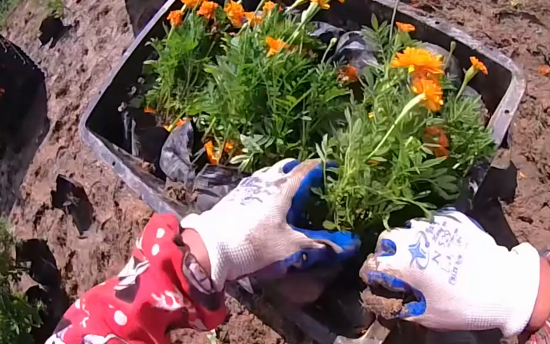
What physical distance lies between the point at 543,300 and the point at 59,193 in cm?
87.0

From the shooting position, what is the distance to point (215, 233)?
0.737 feet

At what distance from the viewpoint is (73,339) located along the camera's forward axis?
192 millimetres

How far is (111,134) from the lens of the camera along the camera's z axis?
1.585 ft

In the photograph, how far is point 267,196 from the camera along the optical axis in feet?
0.822

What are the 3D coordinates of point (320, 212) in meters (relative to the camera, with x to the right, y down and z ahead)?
(0.035, 0.031, 0.272)

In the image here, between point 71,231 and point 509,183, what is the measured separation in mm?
942

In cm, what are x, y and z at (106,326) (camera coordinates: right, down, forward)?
(-11.9, 9.9, 20.3)

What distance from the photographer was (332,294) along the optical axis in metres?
0.309

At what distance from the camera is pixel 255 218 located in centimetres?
23.6

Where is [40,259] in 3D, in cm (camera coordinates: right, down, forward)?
(-59.3, 18.5, 71.5)

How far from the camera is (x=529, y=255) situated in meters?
0.191

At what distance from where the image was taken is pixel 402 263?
0.221 m

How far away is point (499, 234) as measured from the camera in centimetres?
48.9
